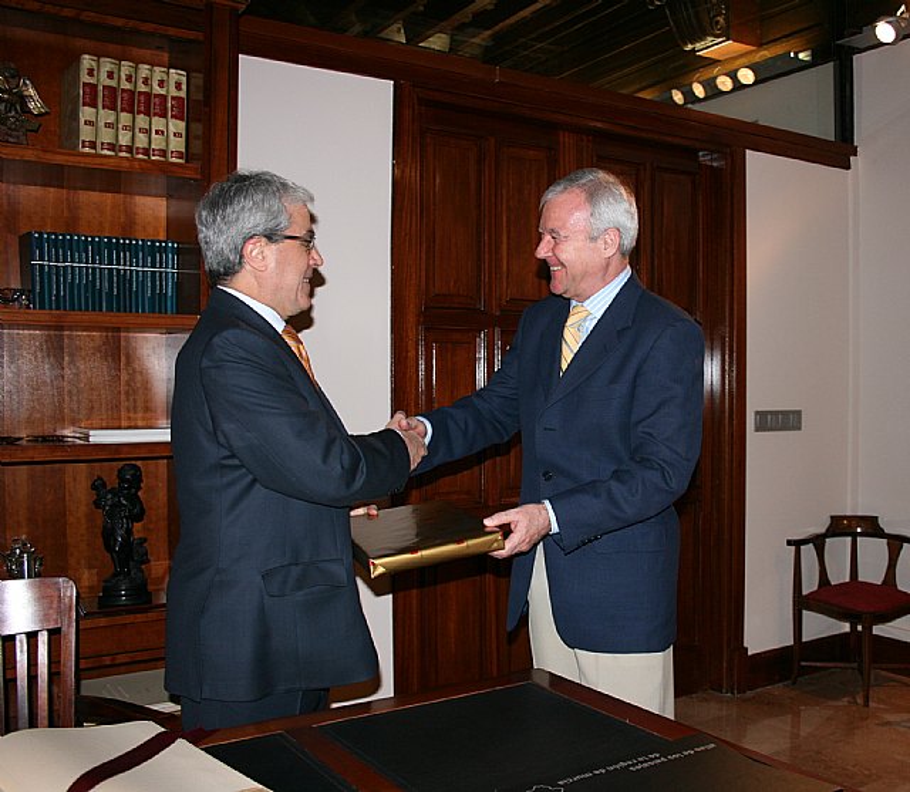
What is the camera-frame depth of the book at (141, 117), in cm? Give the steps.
Edges: (144, 64), (140, 158)
Actual size across the view: about 27.6 cm
Size in the image = sqrt((144 - 140)^2 + (158 - 64)^2) = 94 px
Focal length: about 1010 px
Depth = focal length * actual size / size in the image = 1010 * 27.6 / 94 = 296.6 cm
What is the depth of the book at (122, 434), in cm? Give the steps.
Edges: (64, 434), (170, 433)
Actual size across the view: about 31.2 cm
Size in the image = sqrt((170 - 64)^2 + (434 - 433)^2) = 106 px
Depth = focal length * actual size / size in the image = 1010 * 31.2 / 106 = 297.3 cm
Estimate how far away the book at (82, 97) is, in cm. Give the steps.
Edges: (82, 54), (80, 152)
Actual size across the view: about 28.0 cm
Size in the image = sqrt((82 - 80)^2 + (152 - 54)^2) = 98 px
Depth = focal length * actual size / size in the image = 1010 * 28.0 / 98 = 288.6 cm
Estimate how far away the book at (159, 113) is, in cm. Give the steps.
Edges: (160, 67), (158, 160)
Actual size across the view: about 27.5 cm
Size in the image = sqrt((160 - 158)^2 + (160 - 67)^2) = 93 px
Depth = focal length * actual size / size in the image = 1010 * 27.5 / 93 = 298.7 cm
